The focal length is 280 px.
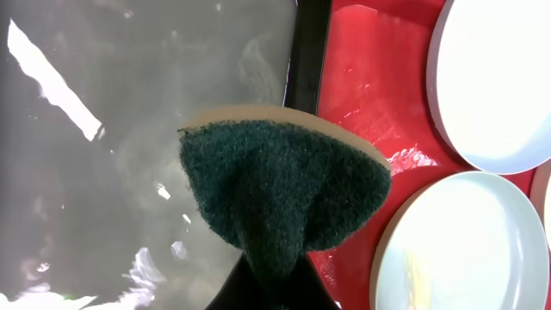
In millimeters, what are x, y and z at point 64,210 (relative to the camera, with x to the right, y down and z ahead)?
(-125, 32, 163)

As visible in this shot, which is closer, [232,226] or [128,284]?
[232,226]

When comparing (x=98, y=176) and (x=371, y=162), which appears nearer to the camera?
(x=371, y=162)

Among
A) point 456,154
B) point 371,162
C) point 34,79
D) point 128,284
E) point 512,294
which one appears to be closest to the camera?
point 371,162

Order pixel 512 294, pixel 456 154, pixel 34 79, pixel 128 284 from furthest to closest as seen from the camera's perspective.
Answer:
pixel 512 294 → pixel 456 154 → pixel 128 284 → pixel 34 79

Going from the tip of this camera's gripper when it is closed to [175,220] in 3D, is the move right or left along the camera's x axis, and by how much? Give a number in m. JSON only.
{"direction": "left", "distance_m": 0.065}

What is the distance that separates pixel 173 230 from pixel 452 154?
0.234 m

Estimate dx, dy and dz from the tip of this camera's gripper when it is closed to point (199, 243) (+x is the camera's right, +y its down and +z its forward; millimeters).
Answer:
(-51, 25, 93)

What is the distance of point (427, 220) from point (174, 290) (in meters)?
0.202

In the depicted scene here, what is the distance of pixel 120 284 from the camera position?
0.576 feet

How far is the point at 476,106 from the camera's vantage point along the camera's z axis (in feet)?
0.787

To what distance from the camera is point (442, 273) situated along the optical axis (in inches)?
9.61

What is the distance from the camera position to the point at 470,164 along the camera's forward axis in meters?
0.248

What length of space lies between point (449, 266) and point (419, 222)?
0.198 ft

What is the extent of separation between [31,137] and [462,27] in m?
0.307

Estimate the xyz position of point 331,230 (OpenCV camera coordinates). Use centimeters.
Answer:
(1.5, 2.1, 7.7)

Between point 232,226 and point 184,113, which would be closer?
point 232,226

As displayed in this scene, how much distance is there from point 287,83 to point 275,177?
0.451ft

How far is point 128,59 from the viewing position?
0.166 m

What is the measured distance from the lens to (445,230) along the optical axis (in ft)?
0.785

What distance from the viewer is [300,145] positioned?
6.8cm

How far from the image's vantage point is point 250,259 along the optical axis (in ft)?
0.242

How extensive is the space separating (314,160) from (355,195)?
0.015 m

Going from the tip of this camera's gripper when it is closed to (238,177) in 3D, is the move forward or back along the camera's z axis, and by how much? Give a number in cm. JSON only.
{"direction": "back", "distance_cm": 2.5}

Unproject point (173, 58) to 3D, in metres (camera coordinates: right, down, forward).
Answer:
(-0.064, -0.061, 0.173)

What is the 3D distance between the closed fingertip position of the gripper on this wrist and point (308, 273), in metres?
0.028

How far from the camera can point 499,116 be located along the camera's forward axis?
24.8 centimetres
